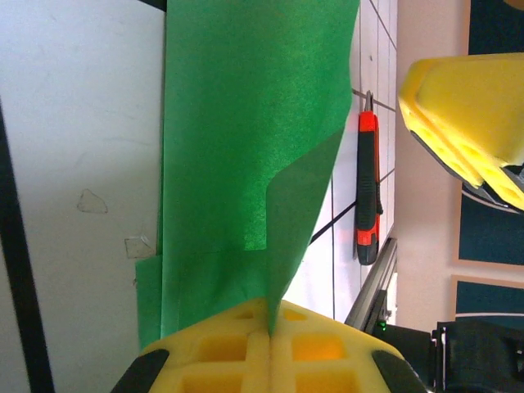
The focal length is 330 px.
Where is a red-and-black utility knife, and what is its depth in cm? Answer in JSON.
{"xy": [367, 188], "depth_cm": 30.1}
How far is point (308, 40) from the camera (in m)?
0.143
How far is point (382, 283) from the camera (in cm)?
49.1
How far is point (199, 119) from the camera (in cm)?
9.6
